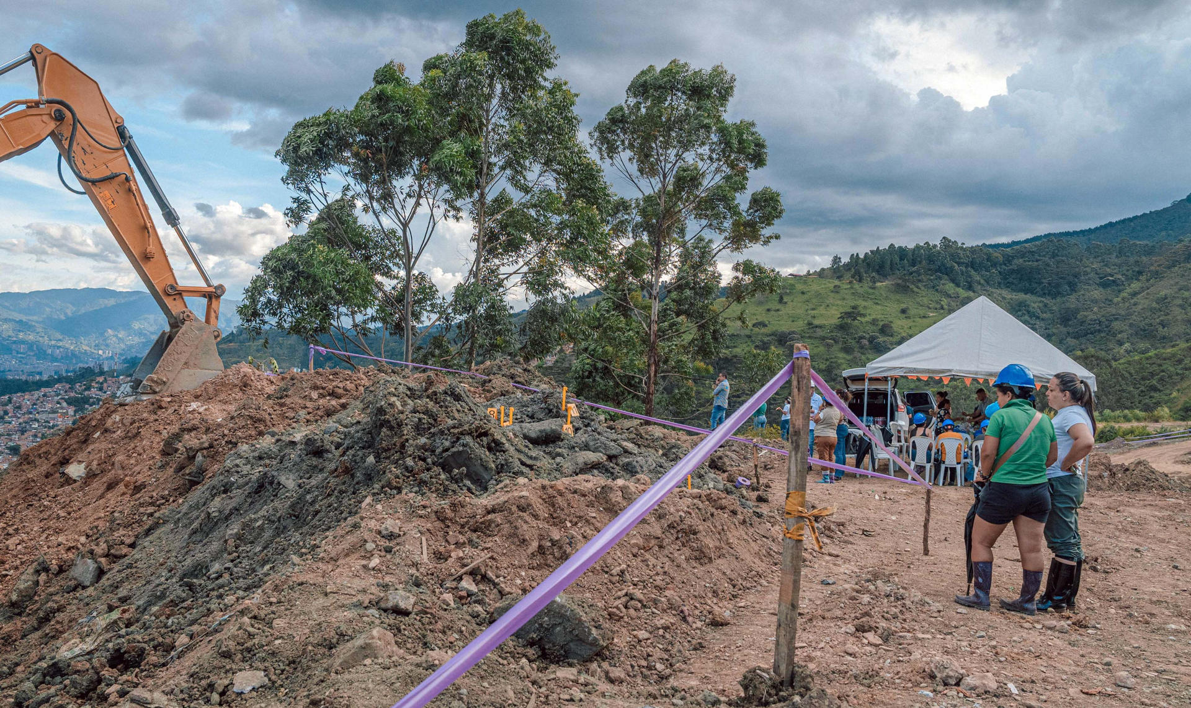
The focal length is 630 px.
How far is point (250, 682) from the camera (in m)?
2.822
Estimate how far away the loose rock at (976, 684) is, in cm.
280.9
